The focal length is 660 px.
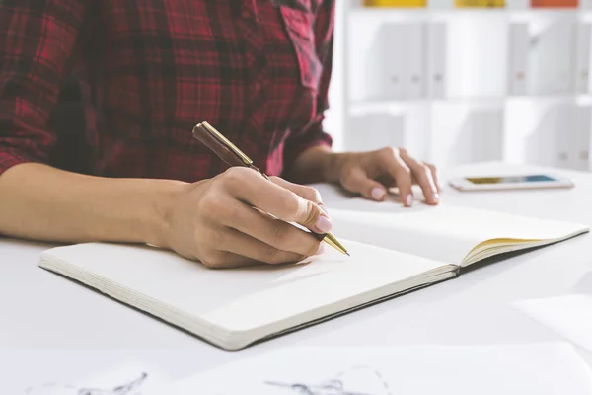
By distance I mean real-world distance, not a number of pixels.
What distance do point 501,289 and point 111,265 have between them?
352 millimetres

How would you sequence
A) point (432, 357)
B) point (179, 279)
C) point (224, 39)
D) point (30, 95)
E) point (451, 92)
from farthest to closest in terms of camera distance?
1. point (451, 92)
2. point (224, 39)
3. point (30, 95)
4. point (179, 279)
5. point (432, 357)

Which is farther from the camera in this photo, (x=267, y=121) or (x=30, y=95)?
(x=267, y=121)

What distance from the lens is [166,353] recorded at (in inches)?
17.6

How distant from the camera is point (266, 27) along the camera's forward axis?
105 cm

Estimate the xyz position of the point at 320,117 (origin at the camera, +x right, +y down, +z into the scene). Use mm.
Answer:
(49, -162, 1332)

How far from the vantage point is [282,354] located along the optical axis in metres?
0.45

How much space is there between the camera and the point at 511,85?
287 cm

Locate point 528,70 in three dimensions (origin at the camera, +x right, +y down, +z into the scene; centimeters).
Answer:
(101, -55, 287)

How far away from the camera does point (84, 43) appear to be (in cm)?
94

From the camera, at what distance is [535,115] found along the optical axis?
9.79 ft

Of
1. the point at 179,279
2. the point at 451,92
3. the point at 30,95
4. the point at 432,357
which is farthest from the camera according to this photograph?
the point at 451,92

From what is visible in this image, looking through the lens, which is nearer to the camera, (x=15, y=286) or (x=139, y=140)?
(x=15, y=286)

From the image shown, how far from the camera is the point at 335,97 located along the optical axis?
2.72 metres

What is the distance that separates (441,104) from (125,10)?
6.86 ft

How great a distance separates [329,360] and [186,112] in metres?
0.65

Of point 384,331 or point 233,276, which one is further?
point 233,276

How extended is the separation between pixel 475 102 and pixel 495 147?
23cm

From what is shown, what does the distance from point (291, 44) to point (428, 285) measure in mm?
615

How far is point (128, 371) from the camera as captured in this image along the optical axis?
0.42m

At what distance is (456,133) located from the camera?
2.87m

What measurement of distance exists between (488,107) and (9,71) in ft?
7.89

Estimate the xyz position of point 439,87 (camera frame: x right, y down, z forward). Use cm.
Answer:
(60, -46, 275)
